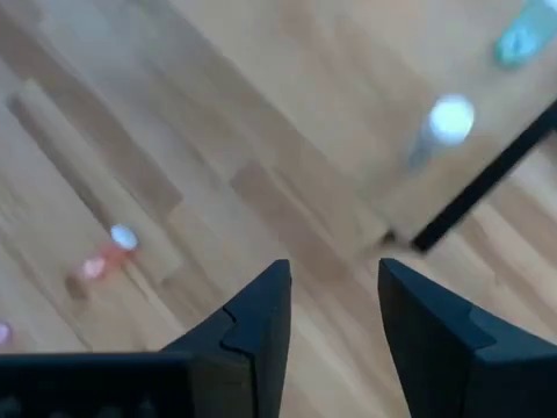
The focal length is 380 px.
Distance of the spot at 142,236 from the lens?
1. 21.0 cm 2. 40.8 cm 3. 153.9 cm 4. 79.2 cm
2.
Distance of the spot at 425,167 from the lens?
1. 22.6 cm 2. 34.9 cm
1.
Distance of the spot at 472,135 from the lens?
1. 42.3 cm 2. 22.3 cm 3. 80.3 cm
2.
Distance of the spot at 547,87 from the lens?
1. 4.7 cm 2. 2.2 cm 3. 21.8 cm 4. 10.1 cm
3.
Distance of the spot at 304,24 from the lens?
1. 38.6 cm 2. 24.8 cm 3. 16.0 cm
2.
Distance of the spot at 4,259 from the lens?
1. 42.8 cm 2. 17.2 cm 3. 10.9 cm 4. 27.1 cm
1.
